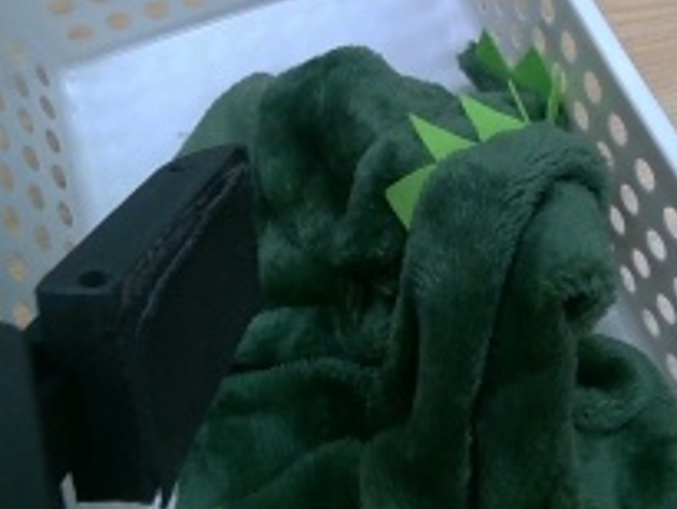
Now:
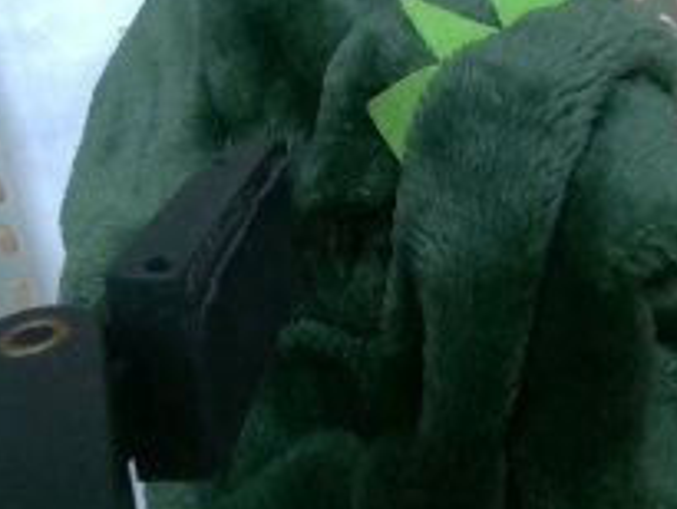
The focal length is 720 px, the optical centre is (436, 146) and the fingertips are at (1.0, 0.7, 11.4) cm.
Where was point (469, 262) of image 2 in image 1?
[451, 288]
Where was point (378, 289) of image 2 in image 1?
[383, 328]
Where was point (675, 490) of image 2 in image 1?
[604, 506]
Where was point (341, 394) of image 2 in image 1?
[349, 414]
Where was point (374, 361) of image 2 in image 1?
[377, 384]
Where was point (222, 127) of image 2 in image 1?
[267, 209]
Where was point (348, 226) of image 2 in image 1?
[363, 282]
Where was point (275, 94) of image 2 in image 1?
[313, 185]
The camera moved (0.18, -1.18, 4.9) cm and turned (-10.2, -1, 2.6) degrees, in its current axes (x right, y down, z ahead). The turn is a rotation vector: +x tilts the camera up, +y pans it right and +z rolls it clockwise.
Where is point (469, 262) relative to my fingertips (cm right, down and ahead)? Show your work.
Same point in image 1: (451, 288)
Lens distortion: small
Corrected for the turn = (451, 288) rotated by (10.2, 1, -2.6) degrees = (467, 157)
Shift in y = 157 − 262 = -105 px
Pixels from centre = 157 − 146 = 11 px
Depth = (focal length × move down − pixels from centre × move ahead) / shift = (720 × (-1.18) − 11 × 4.9) / (-105) = (-849.6 − 53.9) / (-105) = -903.5 / (-105) = 8.6 cm
Right of the camera = (x − centre x) × depth / focal length = (469 − 436) × 8.6 / 720 = 0.4 cm
Down from the camera = (y − centre y) × depth / focal length = (262 − 146) × 8.6 / 720 = 1.4 cm
Offset = (right, down, depth) − fingertips = (0.4, 1.4, 8.6) − (1.0, 0.7, 11.4) = (-0.6, 0.7, -2.8) cm
Would the fingertips close on that exact spot? maybe
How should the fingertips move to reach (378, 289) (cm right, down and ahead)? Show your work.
Same point in image 1: (383, 328)
Lens distortion: small
Corrected for the turn = (383, 328) rotated by (10.2, 1, -2.6) degrees = (402, 198)
Shift in y = 198 − 289 = -91 px
Pixels from centre = 198 − 146 = 52 px
Depth = (focal length × move down − pixels from centre × move ahead) / shift = (720 × (-1.18) − 52 × 4.9) / (-91) = (-849.6 − 254.8) / (-91) = -1104.4 / (-91) = 12.1 cm
Right of the camera = (x − centre x) × depth / focal length = (378 − 436) × 12.1 / 720 = -1.0 cm
Down from the camera = (y − centre y) × depth / focal length = (289 − 146) × 12.1 / 720 = 2.4 cm
Offset = (right, down, depth) − fingertips = (-1.0, 2.4, 12.1) − (1.0, 0.7, 11.4) = (-2.0, 1.7, 0.7) cm
Would the fingertips close on that exact spot? no
